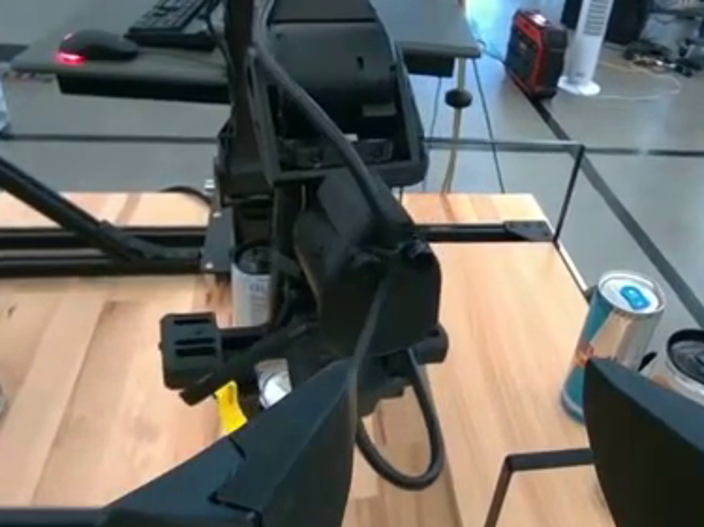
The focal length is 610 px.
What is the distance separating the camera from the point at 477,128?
3.144 meters

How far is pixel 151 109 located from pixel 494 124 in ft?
5.687

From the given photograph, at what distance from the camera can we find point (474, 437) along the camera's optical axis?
501mm

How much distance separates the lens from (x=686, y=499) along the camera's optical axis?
6.8cm

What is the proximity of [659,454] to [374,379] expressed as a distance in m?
0.271

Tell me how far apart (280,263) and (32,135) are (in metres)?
2.837

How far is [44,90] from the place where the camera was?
318.6 cm

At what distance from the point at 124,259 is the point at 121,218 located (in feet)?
0.407

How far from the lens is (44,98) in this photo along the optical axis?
3.126 m

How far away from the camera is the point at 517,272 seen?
0.684 metres

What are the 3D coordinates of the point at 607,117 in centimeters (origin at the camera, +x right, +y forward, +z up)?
(146.4, 335.7, 84.0)

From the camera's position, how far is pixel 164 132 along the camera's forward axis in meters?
2.904

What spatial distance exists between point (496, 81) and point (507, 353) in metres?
3.433

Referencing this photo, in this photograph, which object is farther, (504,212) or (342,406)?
(504,212)

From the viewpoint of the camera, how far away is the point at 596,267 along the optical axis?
221.2 cm

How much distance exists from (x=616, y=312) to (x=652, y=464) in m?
0.396

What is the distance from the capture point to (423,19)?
1.142 m

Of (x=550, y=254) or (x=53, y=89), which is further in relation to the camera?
(x=53, y=89)

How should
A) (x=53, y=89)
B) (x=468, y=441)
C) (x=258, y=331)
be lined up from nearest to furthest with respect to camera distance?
(x=258, y=331) < (x=468, y=441) < (x=53, y=89)

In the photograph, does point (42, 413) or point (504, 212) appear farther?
point (504, 212)

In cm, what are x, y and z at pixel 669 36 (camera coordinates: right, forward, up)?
(241.4, 440.5, 173.2)

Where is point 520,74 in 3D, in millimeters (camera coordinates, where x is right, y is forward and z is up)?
(1031, 3627, 1152)

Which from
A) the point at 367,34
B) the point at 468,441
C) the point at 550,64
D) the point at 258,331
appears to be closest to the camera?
the point at 367,34
